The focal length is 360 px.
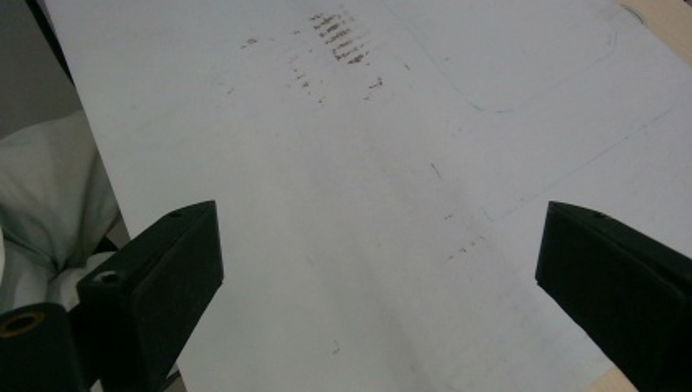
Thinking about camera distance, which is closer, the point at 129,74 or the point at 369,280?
the point at 369,280

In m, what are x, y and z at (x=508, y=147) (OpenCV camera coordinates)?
(0.137, -0.040, 0.296)

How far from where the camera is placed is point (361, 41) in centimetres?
33.8

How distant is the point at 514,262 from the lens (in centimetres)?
26.3

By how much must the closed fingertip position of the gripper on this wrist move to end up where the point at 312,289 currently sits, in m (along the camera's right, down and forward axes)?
(-0.033, 0.062, 0.144)

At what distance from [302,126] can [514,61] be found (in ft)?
0.68

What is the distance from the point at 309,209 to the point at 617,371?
240mm

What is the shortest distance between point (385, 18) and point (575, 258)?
325mm

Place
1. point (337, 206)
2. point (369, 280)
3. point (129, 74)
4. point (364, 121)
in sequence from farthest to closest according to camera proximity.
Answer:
point (129, 74) > point (364, 121) > point (337, 206) > point (369, 280)

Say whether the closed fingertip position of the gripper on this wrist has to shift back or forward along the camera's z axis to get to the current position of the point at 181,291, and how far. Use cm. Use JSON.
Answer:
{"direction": "back", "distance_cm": 3.8}

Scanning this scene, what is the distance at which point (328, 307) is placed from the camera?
0.25 m

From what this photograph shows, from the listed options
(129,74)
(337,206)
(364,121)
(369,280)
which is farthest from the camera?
(129,74)

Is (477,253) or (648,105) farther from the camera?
(648,105)

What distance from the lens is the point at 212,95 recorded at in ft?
1.04

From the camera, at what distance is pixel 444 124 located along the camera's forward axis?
0.30 m

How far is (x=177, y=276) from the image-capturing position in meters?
0.07

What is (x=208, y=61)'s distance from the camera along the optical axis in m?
0.33

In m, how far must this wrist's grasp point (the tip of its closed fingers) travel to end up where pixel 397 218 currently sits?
0.17

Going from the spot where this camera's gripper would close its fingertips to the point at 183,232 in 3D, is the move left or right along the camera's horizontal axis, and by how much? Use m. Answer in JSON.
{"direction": "left", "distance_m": 0.043}

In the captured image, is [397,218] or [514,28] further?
[514,28]

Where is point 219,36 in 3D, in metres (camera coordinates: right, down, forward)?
(-0.122, -0.153, 0.341)

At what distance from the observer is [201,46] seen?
33.7 cm

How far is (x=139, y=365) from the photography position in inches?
2.42

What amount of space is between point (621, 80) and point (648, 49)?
1.93 inches

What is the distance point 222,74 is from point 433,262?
0.813 feet

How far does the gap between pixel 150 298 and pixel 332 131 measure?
252mm

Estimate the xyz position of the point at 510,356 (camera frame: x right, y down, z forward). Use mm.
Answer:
(112, 110, 240)
